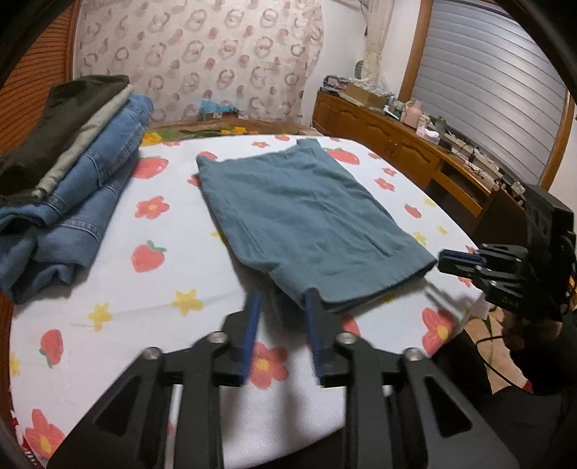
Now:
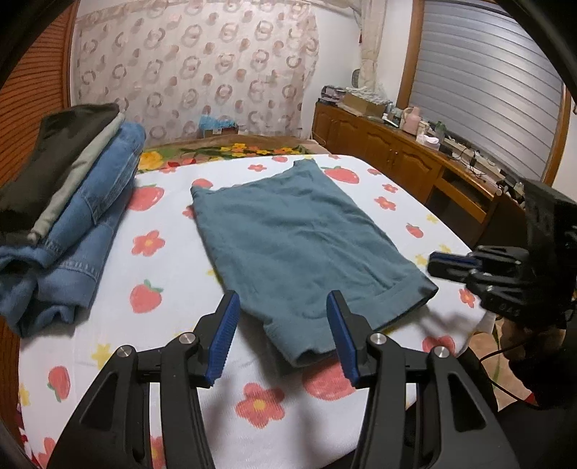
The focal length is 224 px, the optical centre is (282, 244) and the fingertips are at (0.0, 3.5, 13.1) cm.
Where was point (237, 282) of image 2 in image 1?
[241, 241]
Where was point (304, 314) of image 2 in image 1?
[308, 272]
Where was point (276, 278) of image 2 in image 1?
[280, 239]
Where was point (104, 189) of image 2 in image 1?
[112, 153]
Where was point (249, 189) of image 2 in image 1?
[253, 161]
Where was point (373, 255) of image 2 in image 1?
[373, 226]
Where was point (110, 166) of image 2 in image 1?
[118, 133]
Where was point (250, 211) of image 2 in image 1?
[254, 180]
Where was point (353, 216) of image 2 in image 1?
[354, 190]
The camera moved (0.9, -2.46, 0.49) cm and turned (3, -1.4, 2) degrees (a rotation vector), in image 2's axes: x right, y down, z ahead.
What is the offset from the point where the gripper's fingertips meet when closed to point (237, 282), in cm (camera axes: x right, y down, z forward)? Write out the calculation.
Match in image 1: (241, 241)
Lens distortion: small
Without the rotation = (241, 241) rotated by (-3, 1.4, -2) degrees = (247, 254)
Parallax in y = 254 − 282 = -28 px
Pixels from centre = 254 − 244 = 10 px
Depth = (focal length × move down − pixels from centre × move ahead) ÷ parallax = (224 × (-2.46) − 10 × 0.49) ÷ (-28) = (-551.04 − 4.9) ÷ (-28) = -555.94 ÷ (-28) = 19.9 cm
Right of the camera ≈ -4.2 cm
Down from the camera ≈ 3.5 cm
Offset = (right, down, depth) − fingertips = (-4.2, 3.5, 19.9) − (0.0, 3.5, 13.1) = (-4.2, 0.0, 6.8) cm
Between the fingers? no
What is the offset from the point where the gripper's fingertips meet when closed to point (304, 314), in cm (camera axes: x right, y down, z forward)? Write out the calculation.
Match in image 1: (308, 272)
Lens distortion: small
Without the rotation = (308, 272) rotated by (-3, 1.4, -2) degrees = (315, 283)
Parallax in y = 283 − 314 = -31 px
Pixels from centre = 283 − 244 = 39 px
Depth = (focal length × move down − pixels from centre × move ahead) ÷ parallax = (224 × (-2.46) − 39 × 0.49) ÷ (-31) = (-551.04 − 19.11) ÷ (-31) = -570.15 ÷ (-31) = 18.4 cm
Right of the camera ≈ 1.9 cm
Down from the camera ≈ 6.0 cm
Offset = (right, down, depth) − fingertips = (1.9, 6.0, 18.4) − (0.0, 3.5, 13.1) = (1.9, 2.5, 5.3) cm
Between the fingers? no
